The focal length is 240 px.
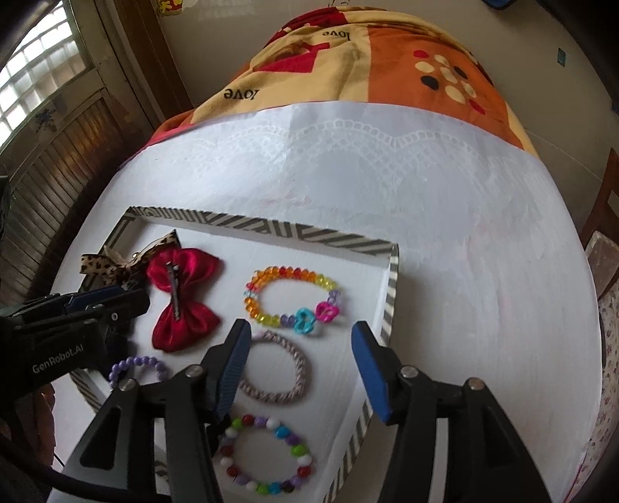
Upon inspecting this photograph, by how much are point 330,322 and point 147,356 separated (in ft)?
0.55

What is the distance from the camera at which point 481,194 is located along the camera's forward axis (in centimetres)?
17.9

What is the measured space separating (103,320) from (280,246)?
159mm

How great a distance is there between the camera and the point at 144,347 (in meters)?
0.19

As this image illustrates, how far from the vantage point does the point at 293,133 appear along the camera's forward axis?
228 mm

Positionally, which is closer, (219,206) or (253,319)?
(253,319)

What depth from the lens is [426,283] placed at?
0.588 ft

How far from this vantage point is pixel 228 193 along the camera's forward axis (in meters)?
0.24

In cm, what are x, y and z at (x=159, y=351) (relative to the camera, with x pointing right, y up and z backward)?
(-13.0, -8.1, -18.2)

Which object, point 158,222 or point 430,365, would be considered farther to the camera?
point 158,222

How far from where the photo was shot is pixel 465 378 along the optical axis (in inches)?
5.25

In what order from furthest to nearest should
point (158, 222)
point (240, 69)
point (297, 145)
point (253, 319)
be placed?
1. point (240, 69)
2. point (158, 222)
3. point (297, 145)
4. point (253, 319)

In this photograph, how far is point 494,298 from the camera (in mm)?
157

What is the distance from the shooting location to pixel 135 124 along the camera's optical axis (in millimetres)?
453

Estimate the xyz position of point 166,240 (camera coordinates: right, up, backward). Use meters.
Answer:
(-0.133, 0.024, -0.210)

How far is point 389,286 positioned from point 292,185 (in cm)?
13.2

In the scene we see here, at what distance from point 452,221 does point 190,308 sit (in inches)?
9.87
